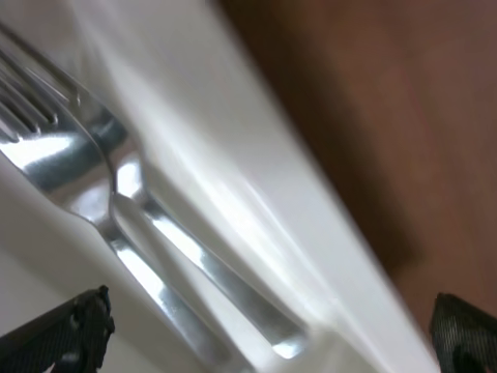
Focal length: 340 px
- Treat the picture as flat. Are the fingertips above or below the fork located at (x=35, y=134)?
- In the picture, the fingertips are below the fork located at (x=35, y=134).
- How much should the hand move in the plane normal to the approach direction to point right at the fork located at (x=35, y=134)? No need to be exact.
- Go 0.08 metres left and 0.04 metres up.
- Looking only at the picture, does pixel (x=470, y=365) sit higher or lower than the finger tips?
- In the picture, pixel (x=470, y=365) appears lower than the finger tips.
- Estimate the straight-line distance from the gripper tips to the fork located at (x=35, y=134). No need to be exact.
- My estimate: 0.10 metres.
